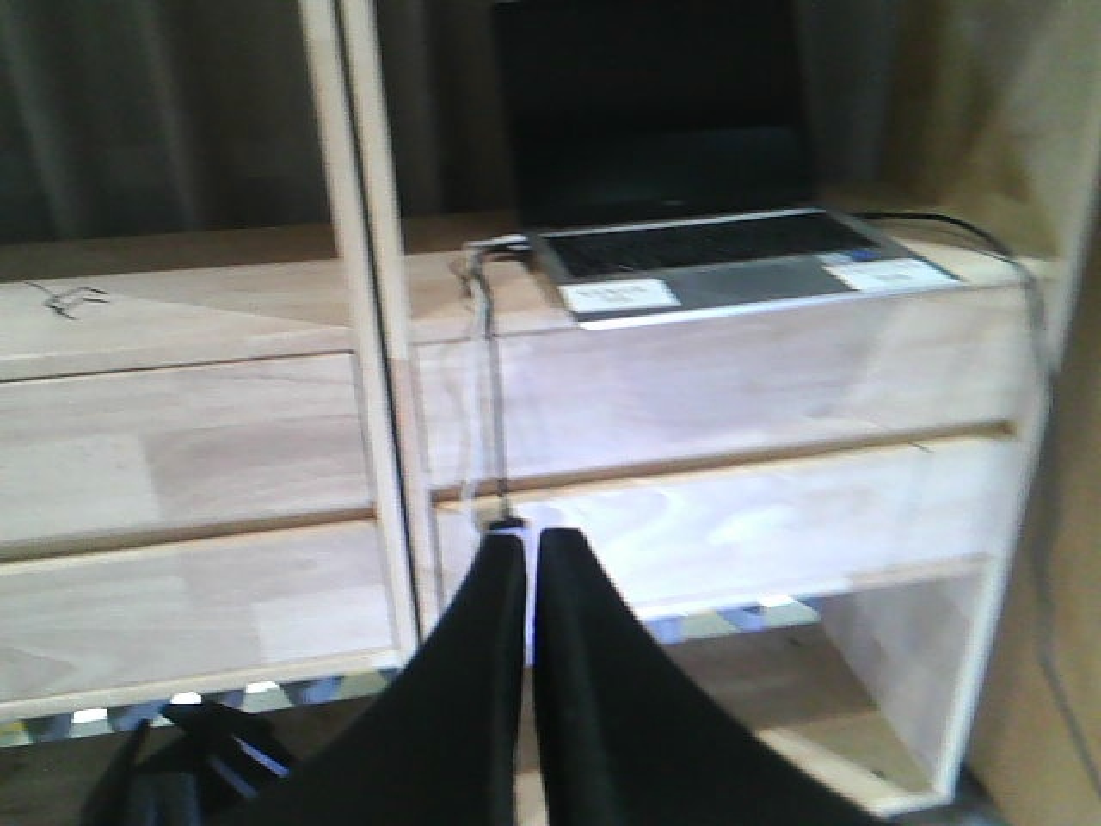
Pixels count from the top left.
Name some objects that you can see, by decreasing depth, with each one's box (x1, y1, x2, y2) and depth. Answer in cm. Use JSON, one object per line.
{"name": "black cable", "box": [857, 212, 1101, 800], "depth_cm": 97.2}
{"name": "silver laptop", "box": [494, 0, 958, 329], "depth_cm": 84.0}
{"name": "black cable", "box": [463, 236, 528, 523], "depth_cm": 78.6}

